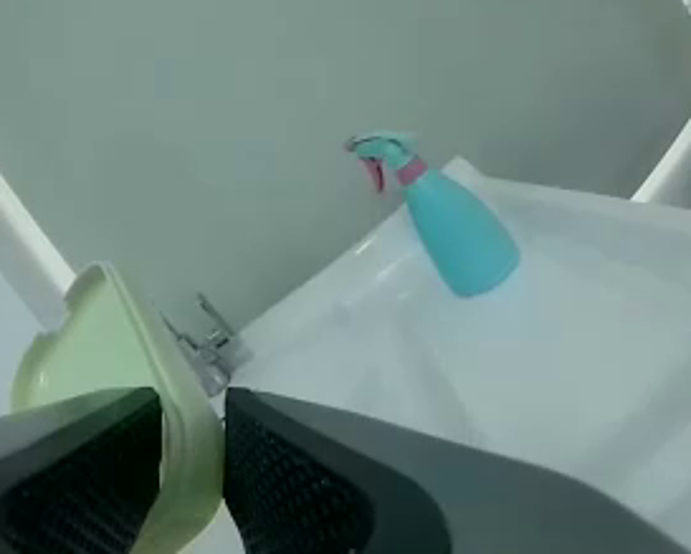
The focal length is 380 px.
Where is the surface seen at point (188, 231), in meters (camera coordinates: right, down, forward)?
(-0.300, -0.085, 0.698)

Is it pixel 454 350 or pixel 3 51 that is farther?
pixel 3 51

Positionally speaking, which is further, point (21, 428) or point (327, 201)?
point (327, 201)

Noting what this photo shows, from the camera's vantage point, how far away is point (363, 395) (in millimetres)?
396

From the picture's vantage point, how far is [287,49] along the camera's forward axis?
619mm

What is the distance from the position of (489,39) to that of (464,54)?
0.201 feet

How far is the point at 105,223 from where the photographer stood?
0.673 meters

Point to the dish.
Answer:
[117,378]

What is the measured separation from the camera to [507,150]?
0.726 m

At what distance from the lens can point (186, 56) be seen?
596 mm

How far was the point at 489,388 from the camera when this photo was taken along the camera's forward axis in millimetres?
302

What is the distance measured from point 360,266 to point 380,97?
0.319 m

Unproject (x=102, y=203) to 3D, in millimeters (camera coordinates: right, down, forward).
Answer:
(-486, -142, 659)

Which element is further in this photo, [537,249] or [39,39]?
[39,39]

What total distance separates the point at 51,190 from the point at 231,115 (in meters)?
0.438

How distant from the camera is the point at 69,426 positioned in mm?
68

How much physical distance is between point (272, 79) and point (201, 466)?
67.6cm

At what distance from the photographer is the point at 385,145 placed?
418 millimetres
